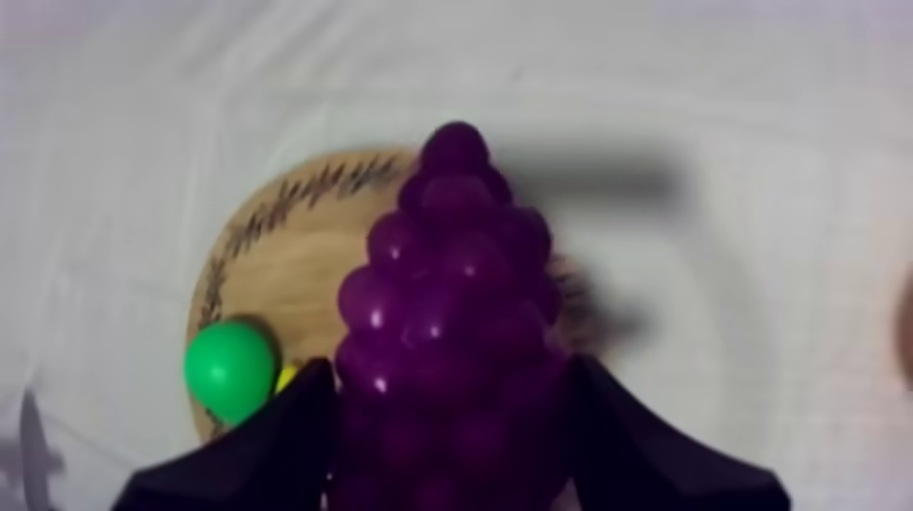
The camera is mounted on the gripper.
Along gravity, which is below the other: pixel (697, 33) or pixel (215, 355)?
Pixel (697, 33)
